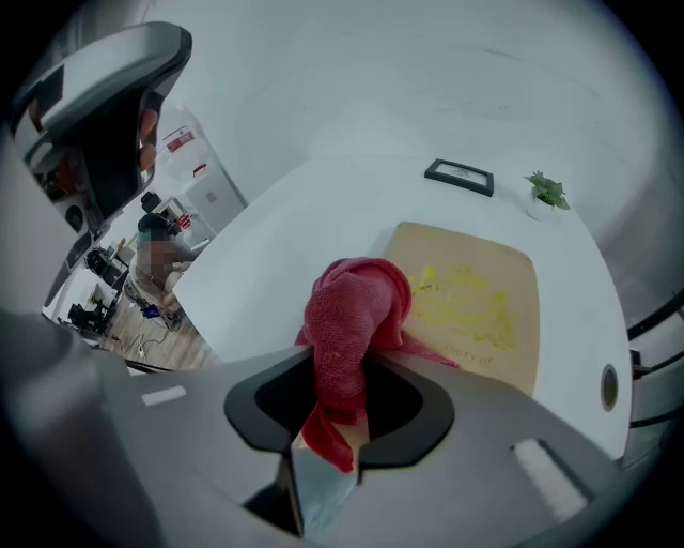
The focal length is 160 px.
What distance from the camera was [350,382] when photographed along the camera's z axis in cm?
8.1

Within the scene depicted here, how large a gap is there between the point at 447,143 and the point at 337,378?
531 millimetres

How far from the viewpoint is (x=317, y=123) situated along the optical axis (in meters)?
0.415

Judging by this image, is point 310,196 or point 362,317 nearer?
point 362,317

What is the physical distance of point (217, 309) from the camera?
211mm

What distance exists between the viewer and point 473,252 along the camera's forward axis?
0.443 feet

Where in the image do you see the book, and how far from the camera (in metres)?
(487, 309), 0.102 metres

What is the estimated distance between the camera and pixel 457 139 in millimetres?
292

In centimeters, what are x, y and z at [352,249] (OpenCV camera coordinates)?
(1.3, -2.7, 22.9)

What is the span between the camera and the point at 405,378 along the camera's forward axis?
0.203ft

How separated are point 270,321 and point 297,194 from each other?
0.310 m

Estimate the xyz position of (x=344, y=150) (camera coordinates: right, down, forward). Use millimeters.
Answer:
(6, -391, 461)

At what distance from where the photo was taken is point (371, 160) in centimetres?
41.4

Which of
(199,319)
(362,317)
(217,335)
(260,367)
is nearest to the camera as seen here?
(260,367)

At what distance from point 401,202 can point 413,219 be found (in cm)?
5.3

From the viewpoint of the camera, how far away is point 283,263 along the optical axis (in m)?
0.239

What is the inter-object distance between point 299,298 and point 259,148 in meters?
0.758

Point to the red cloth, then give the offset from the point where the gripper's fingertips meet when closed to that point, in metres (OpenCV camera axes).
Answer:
(353,306), offset (0.013, -0.032, -0.016)

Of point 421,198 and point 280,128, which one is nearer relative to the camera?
point 421,198
